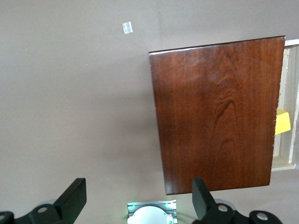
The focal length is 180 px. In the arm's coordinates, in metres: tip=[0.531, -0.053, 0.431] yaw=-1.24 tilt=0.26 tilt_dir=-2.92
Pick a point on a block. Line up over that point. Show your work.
Block: at (283, 121)
Spot straight below the gripper: (151, 86)
Gap right in the image ≈ 0.320 m
Gap up in the image ≈ -0.056 m
Image right, in the arm's axes = (cos(yaw), sin(yaw)) = (cos(-1.24), sin(-1.24)) = (0.325, -0.946)
Image up, in the arm's axes = (-sin(yaw), cos(yaw)) = (0.946, 0.325)
Move = gap right × image right + gap up × image up = 0.320 × (0.325, -0.946) + (-0.056) × (0.946, 0.325) = (0.051, -0.321) m
New position = tip + move = (0.531, -0.053) + (0.051, -0.321) = (0.582, -0.374) m
Length of the move = √(0.051² + (-0.321)²) = 0.325 m
Lined up to begin with (within 0.02 m)? 0.325 ≥ 0.02, so no
